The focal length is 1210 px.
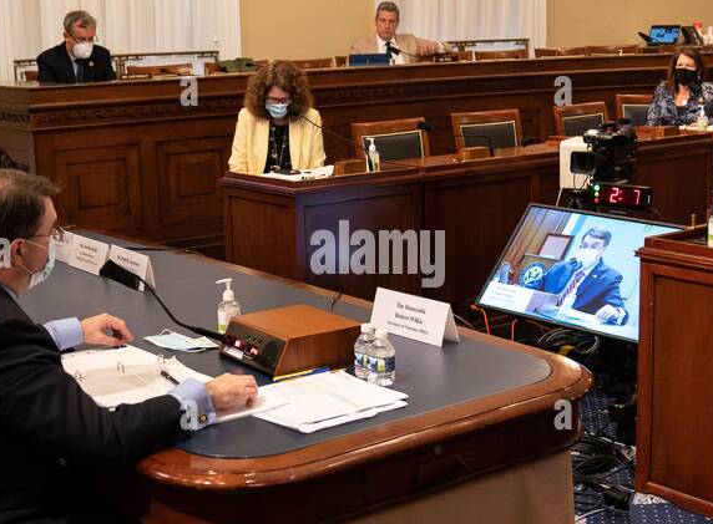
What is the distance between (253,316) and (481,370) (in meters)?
0.57

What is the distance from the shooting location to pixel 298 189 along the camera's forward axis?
511cm

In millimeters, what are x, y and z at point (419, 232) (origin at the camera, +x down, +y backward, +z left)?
(-135, -5526, -289)

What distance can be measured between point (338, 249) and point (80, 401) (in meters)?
3.14

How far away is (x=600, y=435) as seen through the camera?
427cm

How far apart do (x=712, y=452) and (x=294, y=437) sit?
5.95ft

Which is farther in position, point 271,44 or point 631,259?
point 271,44

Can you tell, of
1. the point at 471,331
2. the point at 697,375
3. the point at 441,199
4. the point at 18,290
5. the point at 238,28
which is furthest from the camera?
the point at 238,28

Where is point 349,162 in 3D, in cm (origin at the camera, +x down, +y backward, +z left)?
(-45, -550, 3)

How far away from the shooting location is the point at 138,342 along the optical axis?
2.92 meters

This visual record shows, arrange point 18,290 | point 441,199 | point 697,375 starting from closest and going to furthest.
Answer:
point 18,290 → point 697,375 → point 441,199

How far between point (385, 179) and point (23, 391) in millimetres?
3337

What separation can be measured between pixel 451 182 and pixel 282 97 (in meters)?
0.94

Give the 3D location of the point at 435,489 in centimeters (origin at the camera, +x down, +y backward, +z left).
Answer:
(45, -237, -16)

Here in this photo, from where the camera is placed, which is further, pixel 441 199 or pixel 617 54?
pixel 617 54

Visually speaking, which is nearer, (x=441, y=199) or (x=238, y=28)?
(x=441, y=199)

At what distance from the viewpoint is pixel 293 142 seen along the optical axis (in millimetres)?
5982

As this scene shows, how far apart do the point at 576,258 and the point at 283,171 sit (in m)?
2.25

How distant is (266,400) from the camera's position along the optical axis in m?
2.46

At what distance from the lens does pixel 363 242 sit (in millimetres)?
5337

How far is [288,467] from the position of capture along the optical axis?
2118 millimetres

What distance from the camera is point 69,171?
663 centimetres

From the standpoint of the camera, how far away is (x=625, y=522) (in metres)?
3.64
